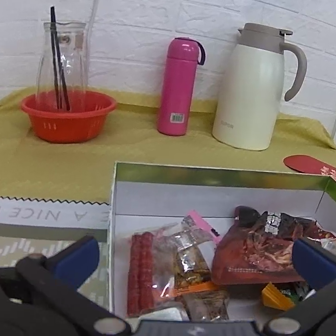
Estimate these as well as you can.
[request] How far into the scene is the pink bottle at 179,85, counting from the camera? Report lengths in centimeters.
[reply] Around 57.9 cm
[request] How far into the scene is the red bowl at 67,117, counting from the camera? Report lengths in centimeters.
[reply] Around 44.3 cm
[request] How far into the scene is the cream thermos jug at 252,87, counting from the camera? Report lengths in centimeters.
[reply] Around 57.4 cm
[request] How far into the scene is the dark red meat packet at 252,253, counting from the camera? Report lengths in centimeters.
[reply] Around 25.4 cm
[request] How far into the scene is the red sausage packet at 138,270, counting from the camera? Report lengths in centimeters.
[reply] Around 22.3 cm
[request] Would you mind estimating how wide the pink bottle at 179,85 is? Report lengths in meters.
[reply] Around 0.064 m
